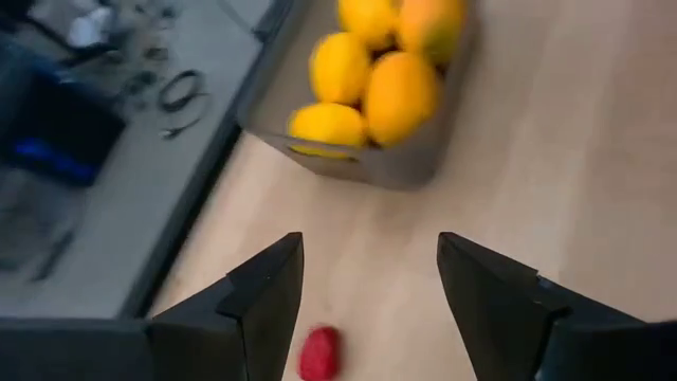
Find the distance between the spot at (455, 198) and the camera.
9.4 in.

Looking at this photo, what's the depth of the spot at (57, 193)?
83.6 in.

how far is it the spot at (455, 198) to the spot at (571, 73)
4.7 in.

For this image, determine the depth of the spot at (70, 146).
75.7 in.

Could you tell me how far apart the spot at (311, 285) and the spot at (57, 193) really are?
100.7 in.

